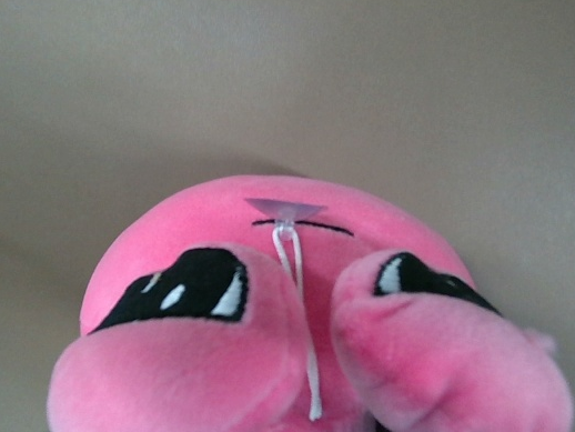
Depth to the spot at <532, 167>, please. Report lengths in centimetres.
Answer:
Close to 24.8cm.
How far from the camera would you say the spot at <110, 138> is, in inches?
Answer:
Depth: 10.1in.
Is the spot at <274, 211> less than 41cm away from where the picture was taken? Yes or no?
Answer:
Yes.
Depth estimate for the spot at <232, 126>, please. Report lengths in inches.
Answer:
Looks like 10.0in.
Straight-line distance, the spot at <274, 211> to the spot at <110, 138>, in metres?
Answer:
Best guess: 0.122m.
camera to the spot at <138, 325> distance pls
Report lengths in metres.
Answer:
That's 0.114m.
